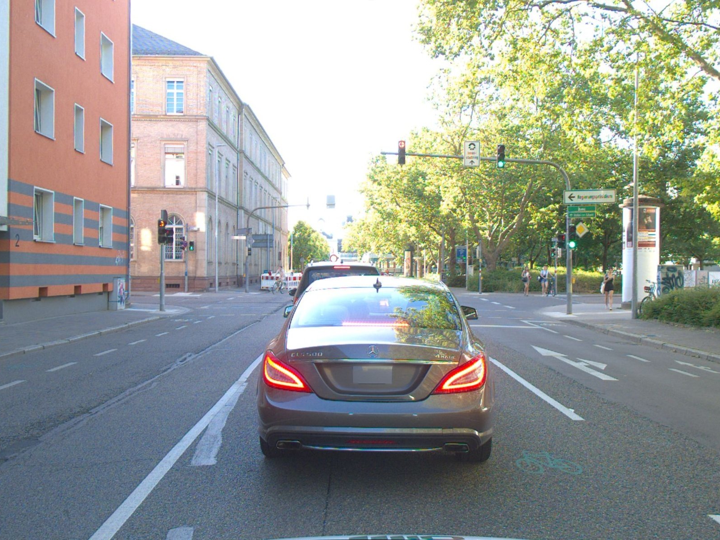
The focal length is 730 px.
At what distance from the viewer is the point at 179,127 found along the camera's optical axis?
44241 mm

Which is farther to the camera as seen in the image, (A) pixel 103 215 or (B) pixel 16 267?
(A) pixel 103 215

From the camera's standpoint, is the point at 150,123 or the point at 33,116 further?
the point at 150,123

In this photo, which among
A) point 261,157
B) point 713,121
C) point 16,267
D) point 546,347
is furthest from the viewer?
point 261,157

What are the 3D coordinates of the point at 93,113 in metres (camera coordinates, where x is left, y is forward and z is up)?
(8.59, 23.47, 4.81)

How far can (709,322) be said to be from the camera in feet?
60.2

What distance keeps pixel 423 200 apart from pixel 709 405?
2318 inches

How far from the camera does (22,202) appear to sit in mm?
18502

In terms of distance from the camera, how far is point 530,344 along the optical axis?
50.7 feet

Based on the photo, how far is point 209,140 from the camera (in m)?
45.2

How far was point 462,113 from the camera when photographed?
50011 millimetres

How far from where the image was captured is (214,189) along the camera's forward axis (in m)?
46.9

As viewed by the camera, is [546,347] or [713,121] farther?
[713,121]

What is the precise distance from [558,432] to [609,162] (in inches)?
2057

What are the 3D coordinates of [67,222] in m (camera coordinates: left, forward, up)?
(8.58, 21.42, 1.35)

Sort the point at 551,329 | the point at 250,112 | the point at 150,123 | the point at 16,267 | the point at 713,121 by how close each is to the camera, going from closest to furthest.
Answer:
the point at 713,121 → the point at 16,267 → the point at 551,329 → the point at 150,123 → the point at 250,112

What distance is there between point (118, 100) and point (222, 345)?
575 inches

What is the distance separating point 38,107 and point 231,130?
33.5 metres

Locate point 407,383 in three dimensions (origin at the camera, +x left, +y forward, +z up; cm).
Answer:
(-33, 506, -75)

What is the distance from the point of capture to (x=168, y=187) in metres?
44.4

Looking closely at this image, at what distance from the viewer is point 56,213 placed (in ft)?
67.8

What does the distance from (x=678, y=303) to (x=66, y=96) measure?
18315 mm

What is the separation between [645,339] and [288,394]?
14.3m
